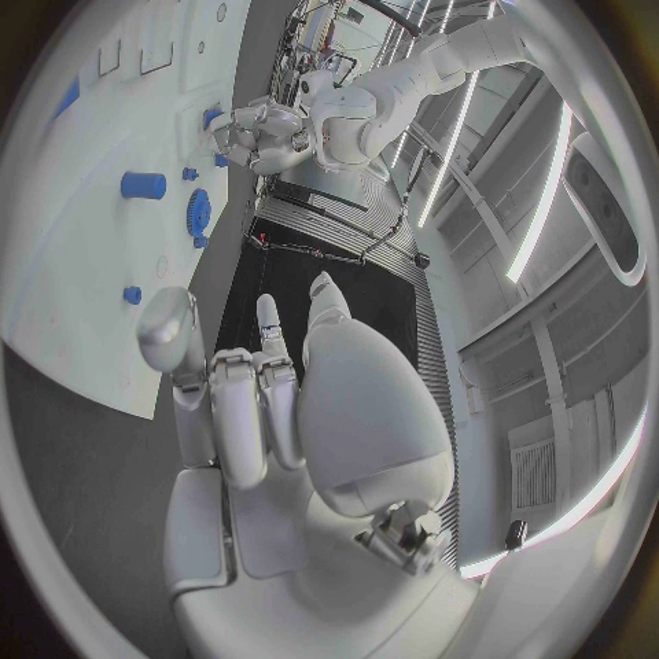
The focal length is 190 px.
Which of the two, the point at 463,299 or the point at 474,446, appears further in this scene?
the point at 463,299

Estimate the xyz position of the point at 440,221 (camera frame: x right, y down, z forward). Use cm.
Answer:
(217.5, -162.6, 285.4)

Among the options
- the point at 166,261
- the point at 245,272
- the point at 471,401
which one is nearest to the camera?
the point at 166,261

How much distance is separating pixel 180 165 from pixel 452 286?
3.033 meters

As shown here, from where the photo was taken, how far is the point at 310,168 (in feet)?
2.167

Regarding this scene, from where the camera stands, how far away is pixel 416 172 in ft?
2.104

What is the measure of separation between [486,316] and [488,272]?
1.953 feet

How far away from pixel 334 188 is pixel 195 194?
56.7 centimetres

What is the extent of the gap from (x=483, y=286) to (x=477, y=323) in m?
0.496

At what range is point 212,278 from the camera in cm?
40.8

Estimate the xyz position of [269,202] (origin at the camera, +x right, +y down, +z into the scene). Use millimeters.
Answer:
(-346, -652, 1051)

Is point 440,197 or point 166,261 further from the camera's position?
point 440,197

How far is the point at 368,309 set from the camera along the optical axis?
1131mm

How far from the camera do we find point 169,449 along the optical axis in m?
0.248

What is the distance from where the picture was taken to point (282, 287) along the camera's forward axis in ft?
3.276

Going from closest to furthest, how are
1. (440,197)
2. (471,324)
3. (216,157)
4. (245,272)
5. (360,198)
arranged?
(216,157), (360,198), (245,272), (471,324), (440,197)

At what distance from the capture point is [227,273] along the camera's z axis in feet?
1.814

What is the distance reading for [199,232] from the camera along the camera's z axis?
0.241 meters

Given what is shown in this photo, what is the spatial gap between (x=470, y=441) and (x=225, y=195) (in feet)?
8.309

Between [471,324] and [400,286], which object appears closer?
[400,286]

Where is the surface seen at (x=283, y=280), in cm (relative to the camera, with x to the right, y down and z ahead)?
(-22.7, -22.1, 101.2)

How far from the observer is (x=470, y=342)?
68.34 inches

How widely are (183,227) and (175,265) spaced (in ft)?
0.150
